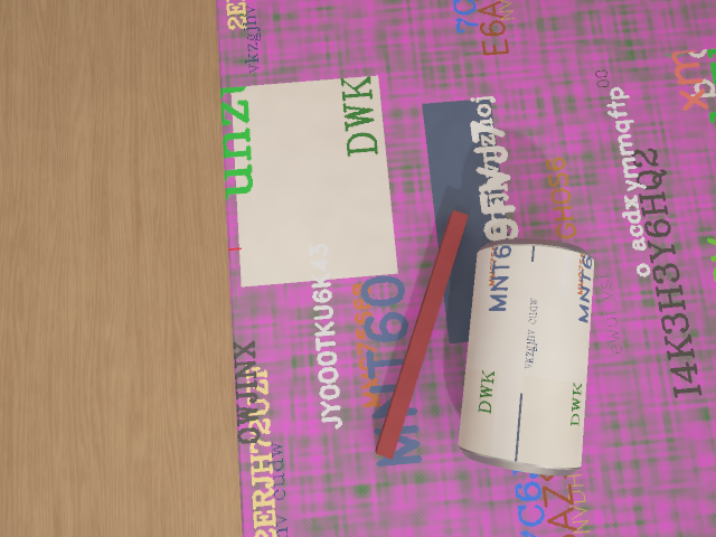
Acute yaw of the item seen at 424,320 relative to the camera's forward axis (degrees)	18
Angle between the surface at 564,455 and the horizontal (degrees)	27
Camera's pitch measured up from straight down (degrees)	10
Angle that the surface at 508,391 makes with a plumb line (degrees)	61
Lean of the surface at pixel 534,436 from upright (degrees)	87
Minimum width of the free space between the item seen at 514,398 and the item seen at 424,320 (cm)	1.4
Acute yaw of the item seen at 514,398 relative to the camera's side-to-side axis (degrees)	82
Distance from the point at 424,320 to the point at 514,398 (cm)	7.6
